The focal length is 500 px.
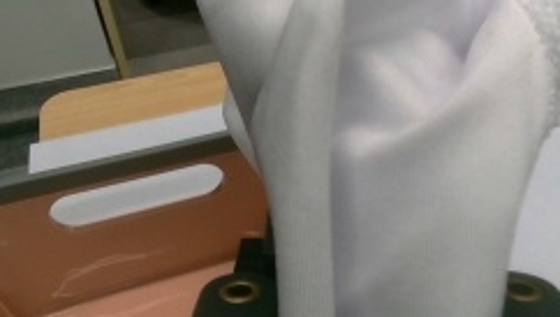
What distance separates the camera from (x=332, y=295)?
0.220ft

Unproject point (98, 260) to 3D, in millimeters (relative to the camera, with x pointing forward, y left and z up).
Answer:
(265, 95, -54)

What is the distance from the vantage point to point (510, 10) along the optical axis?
7.4cm

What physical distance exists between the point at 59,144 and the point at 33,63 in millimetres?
1147

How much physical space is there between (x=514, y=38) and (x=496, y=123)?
13 mm

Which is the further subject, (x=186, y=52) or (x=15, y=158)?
(x=186, y=52)

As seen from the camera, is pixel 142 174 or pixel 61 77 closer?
pixel 142 174

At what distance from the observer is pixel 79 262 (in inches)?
10.34

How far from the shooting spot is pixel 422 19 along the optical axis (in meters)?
0.07

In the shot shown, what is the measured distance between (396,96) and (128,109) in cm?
40.1

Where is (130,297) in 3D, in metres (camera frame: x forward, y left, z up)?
(0.280, 0.083, -0.078)

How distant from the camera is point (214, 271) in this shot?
29.0 centimetres

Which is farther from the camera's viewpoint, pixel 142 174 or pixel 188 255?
pixel 188 255

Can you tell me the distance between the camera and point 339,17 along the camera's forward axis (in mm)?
69

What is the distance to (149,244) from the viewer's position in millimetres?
271

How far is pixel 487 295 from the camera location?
67 millimetres

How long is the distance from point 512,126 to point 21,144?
58.39 inches

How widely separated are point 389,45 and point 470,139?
1.8 cm

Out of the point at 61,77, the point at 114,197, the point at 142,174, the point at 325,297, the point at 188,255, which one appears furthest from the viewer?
the point at 61,77

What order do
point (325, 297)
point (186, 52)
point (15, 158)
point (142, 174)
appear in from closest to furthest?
1. point (325, 297)
2. point (142, 174)
3. point (15, 158)
4. point (186, 52)

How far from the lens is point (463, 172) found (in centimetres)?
6.8

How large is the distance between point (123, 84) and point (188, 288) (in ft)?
0.84

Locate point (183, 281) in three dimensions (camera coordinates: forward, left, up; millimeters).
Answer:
(286, 55, -70)
